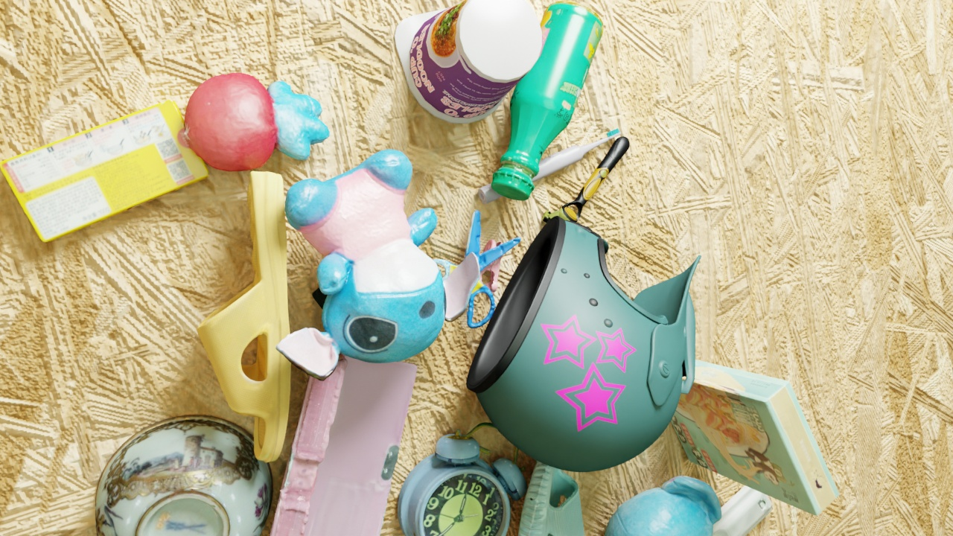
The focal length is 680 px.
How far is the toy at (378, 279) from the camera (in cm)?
62.1
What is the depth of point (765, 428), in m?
0.73
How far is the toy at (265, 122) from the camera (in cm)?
63.7
